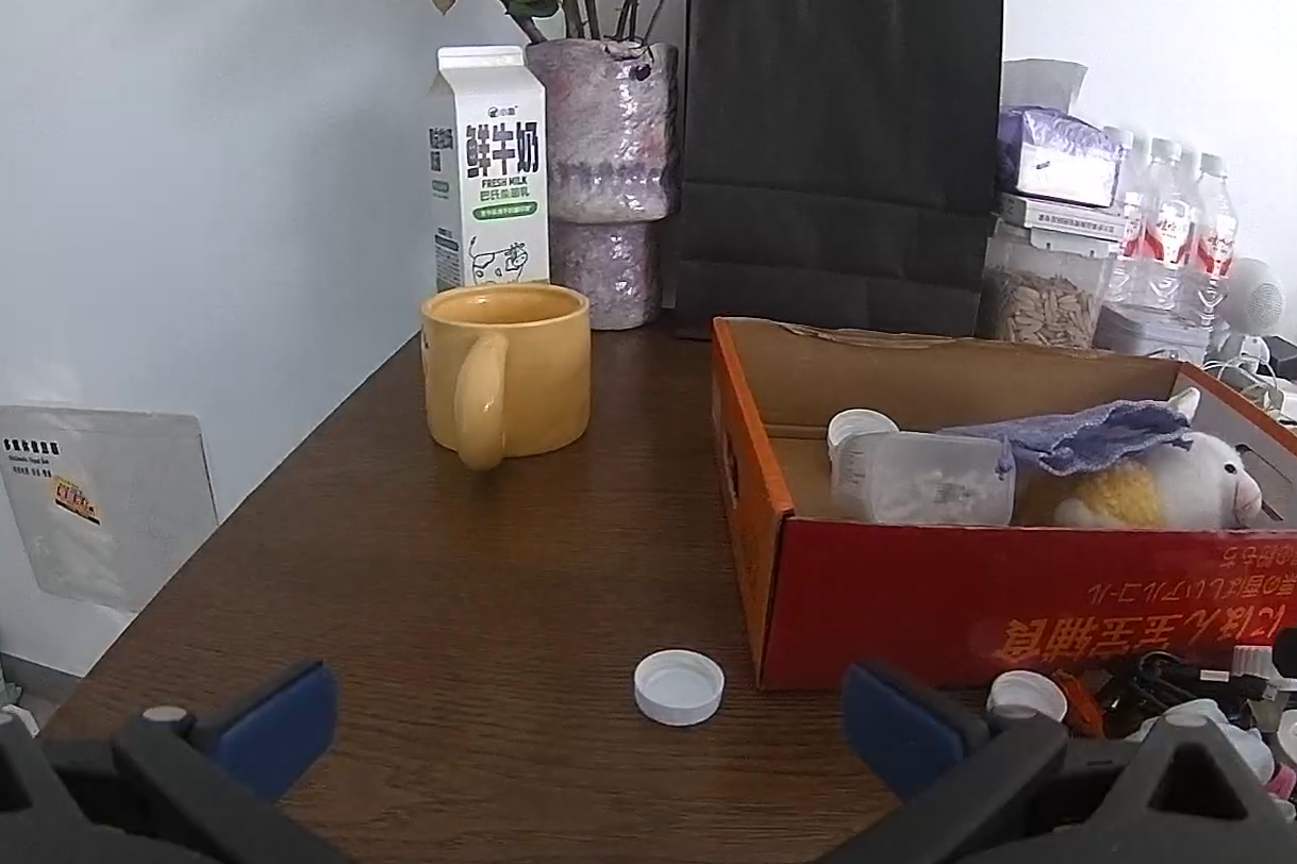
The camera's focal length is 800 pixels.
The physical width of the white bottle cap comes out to 30 millimeters.
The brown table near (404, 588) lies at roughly 321 millimeters from the camera.
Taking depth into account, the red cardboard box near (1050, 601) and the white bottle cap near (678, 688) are 132 millimeters apart.
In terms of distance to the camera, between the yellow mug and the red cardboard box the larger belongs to the yellow mug.
